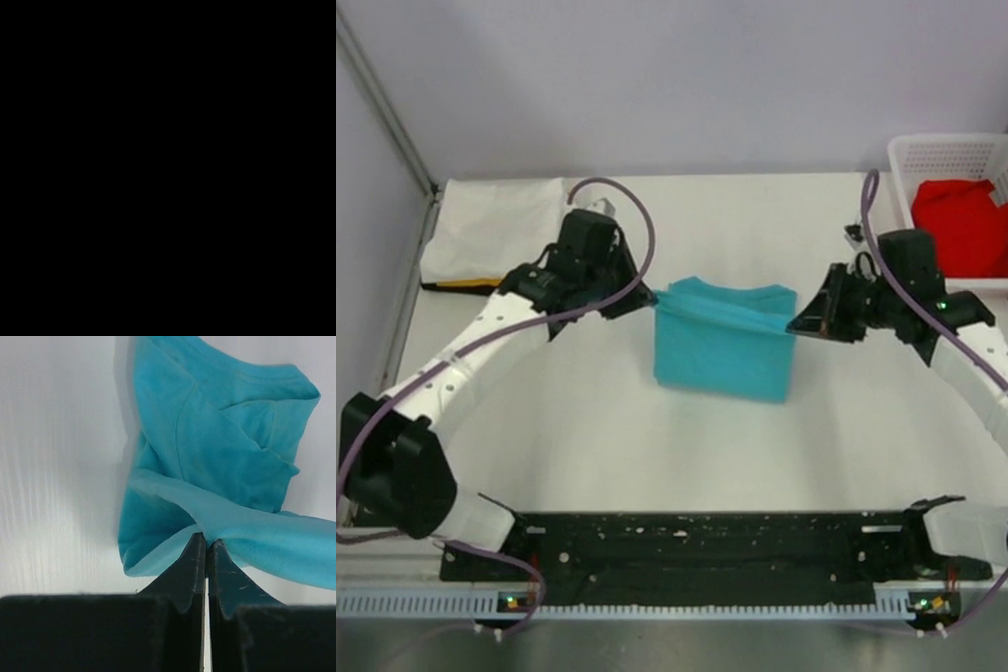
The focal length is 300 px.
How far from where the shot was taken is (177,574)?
95mm

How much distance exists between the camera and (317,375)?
0.37 metres

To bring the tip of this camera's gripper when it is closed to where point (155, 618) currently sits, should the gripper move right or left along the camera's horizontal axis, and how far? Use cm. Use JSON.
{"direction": "left", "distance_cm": 2.0}

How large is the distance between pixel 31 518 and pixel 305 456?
0.34 metres

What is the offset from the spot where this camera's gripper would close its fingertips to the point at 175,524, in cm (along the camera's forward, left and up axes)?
(16.5, 1.1, -0.2)

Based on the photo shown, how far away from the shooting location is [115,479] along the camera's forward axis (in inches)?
11.80

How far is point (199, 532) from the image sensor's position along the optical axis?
0.467ft

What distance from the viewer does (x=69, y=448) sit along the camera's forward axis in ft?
0.91

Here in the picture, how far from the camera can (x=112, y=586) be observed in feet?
1.06

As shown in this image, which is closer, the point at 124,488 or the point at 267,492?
the point at 124,488

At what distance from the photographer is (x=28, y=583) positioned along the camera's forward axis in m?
0.29

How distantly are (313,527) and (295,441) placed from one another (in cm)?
23.2

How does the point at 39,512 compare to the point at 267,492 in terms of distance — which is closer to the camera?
the point at 39,512

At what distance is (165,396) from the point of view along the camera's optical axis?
0.30 metres

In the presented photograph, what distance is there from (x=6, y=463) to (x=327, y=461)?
395mm

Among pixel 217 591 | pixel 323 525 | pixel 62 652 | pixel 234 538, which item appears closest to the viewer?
pixel 62 652

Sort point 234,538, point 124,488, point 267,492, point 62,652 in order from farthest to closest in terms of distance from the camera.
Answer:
point 267,492
point 124,488
point 234,538
point 62,652

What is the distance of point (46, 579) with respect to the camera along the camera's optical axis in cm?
29.4

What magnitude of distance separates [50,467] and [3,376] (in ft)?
0.25

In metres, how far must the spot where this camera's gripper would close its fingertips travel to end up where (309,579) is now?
0.08

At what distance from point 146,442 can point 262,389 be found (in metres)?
0.15

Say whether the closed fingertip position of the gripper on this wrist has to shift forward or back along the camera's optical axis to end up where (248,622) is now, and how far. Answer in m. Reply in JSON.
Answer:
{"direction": "back", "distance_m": 0.116}

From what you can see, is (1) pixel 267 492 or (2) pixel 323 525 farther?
(1) pixel 267 492

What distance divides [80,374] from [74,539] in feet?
0.48

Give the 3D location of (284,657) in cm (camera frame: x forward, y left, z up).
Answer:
(2.8, -1.1, -1.5)

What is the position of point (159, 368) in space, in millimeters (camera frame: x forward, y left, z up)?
(289, 7, 128)

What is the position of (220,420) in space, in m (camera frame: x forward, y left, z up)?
(0.328, -0.058, 0.092)
